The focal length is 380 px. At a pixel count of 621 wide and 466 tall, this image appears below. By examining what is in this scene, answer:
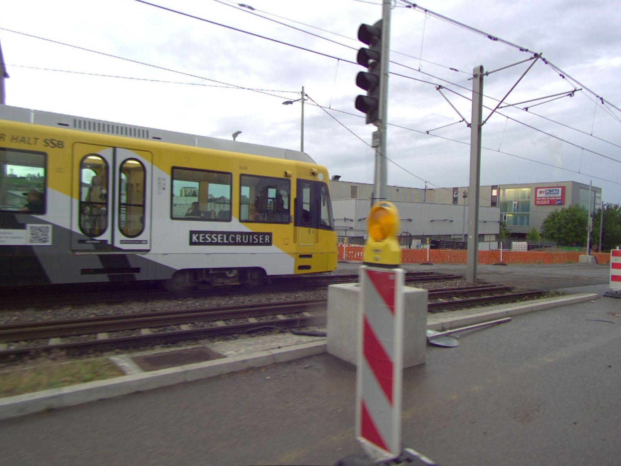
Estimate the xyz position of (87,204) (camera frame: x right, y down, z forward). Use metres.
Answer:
(-5.27, -0.64, 8.75)

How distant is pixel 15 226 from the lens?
271 inches

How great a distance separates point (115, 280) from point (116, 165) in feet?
10.7

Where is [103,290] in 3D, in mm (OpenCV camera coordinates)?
(-4592, 1216, 8223)

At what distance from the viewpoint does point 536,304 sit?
845cm

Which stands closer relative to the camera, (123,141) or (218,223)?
(123,141)

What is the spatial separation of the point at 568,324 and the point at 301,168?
22.2 ft

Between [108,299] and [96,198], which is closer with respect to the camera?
[108,299]

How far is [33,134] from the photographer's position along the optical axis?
7032mm

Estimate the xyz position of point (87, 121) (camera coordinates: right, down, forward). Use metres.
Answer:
(-4.69, -2.24, 7.80)

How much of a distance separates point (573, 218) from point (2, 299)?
86.2 meters

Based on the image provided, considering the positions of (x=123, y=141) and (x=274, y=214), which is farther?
(x=274, y=214)

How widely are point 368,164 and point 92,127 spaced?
6.10 metres

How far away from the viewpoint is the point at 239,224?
9.45m

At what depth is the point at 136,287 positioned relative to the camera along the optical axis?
8.72 meters

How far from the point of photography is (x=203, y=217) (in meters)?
8.96

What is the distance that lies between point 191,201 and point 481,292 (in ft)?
27.9

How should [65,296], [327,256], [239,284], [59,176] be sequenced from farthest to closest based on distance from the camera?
1. [327,256]
2. [239,284]
3. [65,296]
4. [59,176]

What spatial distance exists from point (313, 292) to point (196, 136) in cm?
468

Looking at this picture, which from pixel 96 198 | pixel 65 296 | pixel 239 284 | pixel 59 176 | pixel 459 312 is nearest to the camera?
pixel 459 312

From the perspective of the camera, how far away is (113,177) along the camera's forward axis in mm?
7819

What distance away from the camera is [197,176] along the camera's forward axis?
37.1 feet

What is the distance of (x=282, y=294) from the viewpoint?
364 inches
